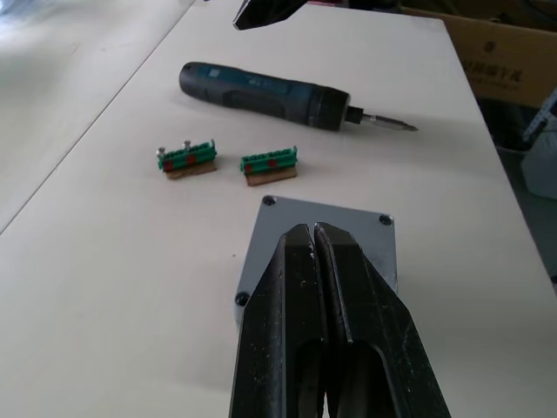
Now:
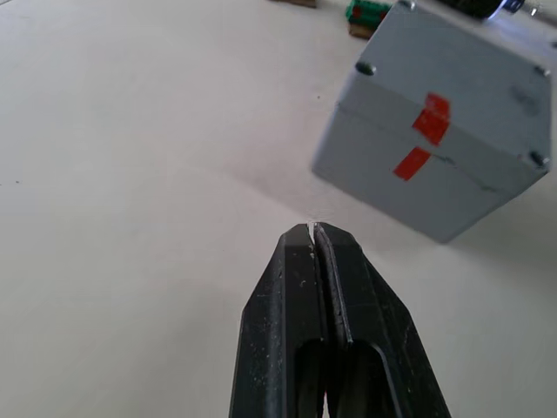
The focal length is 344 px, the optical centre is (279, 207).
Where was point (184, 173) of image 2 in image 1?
[145, 384]
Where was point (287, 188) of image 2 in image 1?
[228, 363]
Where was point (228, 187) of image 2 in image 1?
[182, 382]
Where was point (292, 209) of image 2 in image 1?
hidden
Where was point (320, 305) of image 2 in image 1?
on the gripper
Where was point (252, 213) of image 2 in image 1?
[205, 399]
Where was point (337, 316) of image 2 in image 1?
on the gripper
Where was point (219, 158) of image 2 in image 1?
[169, 357]
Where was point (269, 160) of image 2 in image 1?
[209, 342]
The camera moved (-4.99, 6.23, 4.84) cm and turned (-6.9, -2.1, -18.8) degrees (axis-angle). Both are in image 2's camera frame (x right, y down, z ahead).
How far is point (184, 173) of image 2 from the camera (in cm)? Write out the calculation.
Same point in image 1: (145, 384)
Lens distortion: small
With the camera's turn undone = (145, 384) rotated by (6.9, 2.1, 18.8) degrees = (124, 286)
Shift in y = 286 − 173 = 113 px
Pixels from centre = 286 − 207 = 79 px
Depth = (focal length × move down − pixels from centre × move ahead) ÷ shift = (344 × 6.23 − 79 × 4.84) ÷ 113 = (2143.12 − 382.36) ÷ 113 = 1760.76 ÷ 113 = 15.6 cm
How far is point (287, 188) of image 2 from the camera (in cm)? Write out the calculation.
Same point in image 1: (228, 363)
Lens distortion: small
With the camera's turn undone = (228, 363) rotated by (6.9, 2.1, 18.8) degrees = (204, 294)
Shift in y = 294 − 188 = 106 px
Pixels from centre = 294 − 207 = 87 px
Depth = (focal length × move down − pixels from centre × move ahead) ÷ shift = (344 × 6.23 − 87 × 4.84) ÷ 106 = (2143.12 − 421.08) ÷ 106 = 1722.04 ÷ 106 = 16.2 cm
